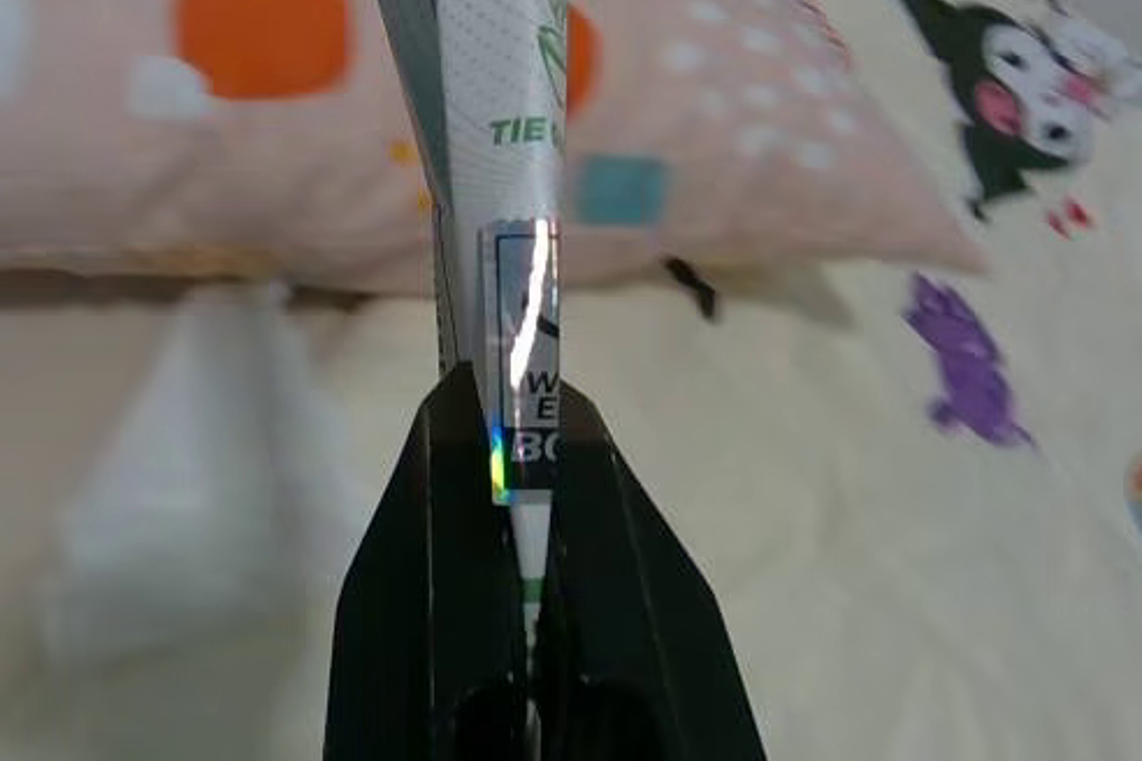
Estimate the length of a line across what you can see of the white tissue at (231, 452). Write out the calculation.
Real size ≈ 8.9 cm
Opposite edges: (73, 502), (339, 419)
Apparent size = √((339 − 73)² + (502 − 419)²) = 279 px
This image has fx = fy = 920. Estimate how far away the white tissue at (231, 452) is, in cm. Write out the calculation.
Distance from the camera = focal length × real size ÷ apparent size = 920 × 8.9 ÷ 279 = 29.3 cm
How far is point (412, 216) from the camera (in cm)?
33.3
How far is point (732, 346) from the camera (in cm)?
44.0
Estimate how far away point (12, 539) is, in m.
0.322
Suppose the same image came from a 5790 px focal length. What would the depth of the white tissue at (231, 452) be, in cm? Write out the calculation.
Distance from the camera = focal length × real size ÷ apparent size = 5790 × 8.9 ÷ 279 = 184.7 cm
